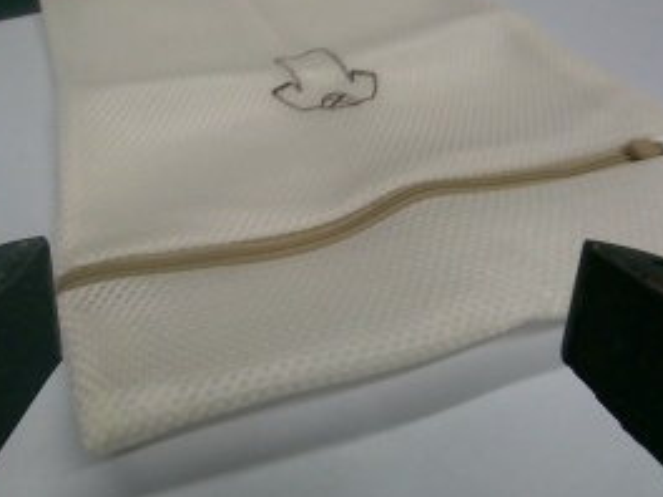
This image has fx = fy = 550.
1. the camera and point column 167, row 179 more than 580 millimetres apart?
no
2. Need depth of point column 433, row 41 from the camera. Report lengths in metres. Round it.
0.36 metres
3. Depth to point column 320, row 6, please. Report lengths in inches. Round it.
15 inches
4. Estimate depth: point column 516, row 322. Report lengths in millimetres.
214 millimetres
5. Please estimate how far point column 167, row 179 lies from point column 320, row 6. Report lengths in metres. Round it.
0.21 metres
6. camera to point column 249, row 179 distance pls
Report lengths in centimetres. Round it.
26 centimetres
